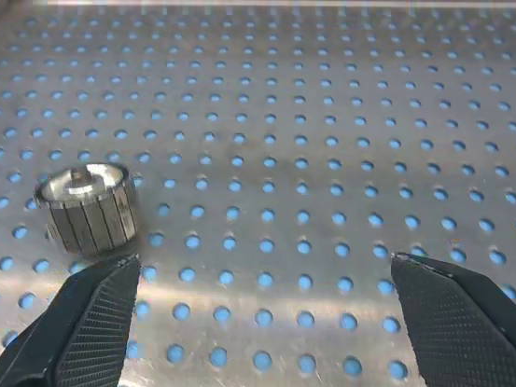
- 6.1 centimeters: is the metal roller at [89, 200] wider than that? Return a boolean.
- false
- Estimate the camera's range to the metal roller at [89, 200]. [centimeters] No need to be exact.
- It's 16 centimeters away.
